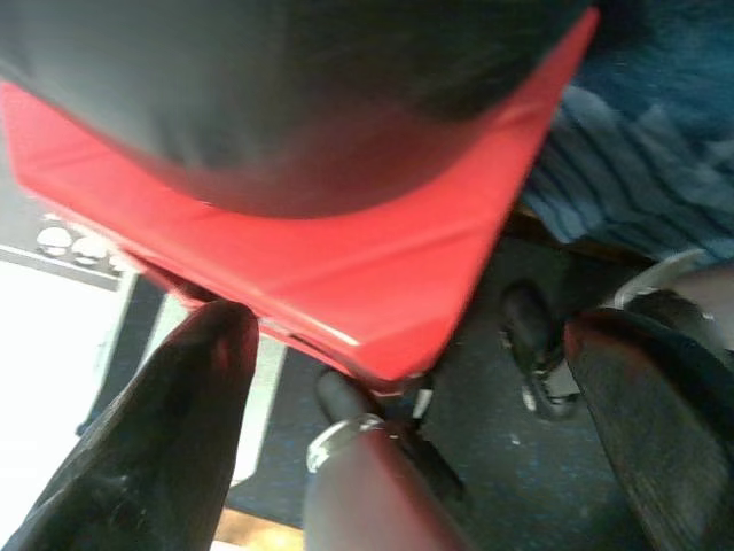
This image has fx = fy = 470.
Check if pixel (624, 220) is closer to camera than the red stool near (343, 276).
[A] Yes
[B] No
B
